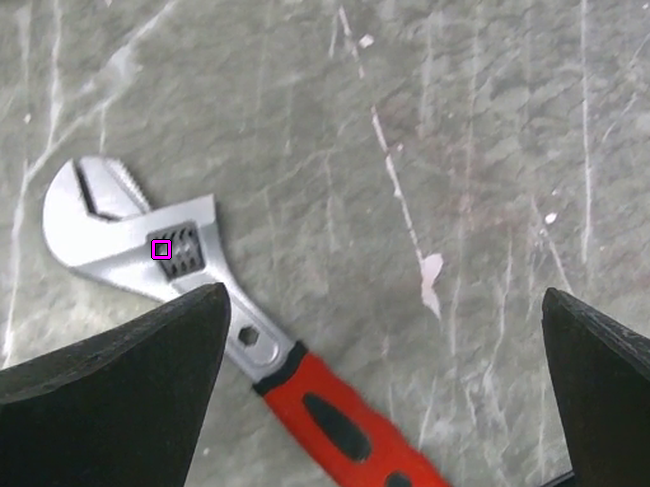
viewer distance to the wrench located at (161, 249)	23.6 cm
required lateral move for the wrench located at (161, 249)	left
